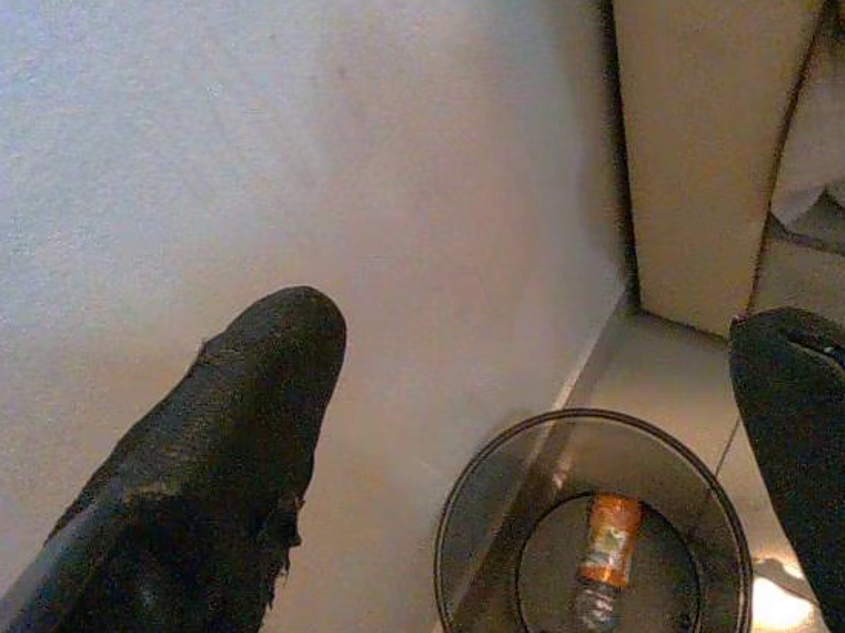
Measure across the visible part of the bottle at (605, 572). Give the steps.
True span ≈ 5.2 cm
Endpoints: (580, 568), (628, 577)
Apparent span = √((628 − 580)² + (577 − 568)²) = 49 px
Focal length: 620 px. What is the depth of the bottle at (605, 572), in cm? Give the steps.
Distance from the camera = focal length × true span ÷ apparent span = 620 × 5.2 ÷ 49 = 65.8 cm
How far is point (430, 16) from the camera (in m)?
0.307
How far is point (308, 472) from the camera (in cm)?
8.6
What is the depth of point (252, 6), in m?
0.222
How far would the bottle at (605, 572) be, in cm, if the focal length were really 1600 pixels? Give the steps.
Distance from the camera = focal length × true span ÷ apparent span = 1600 × 5.2 ÷ 49 = 169.8 cm
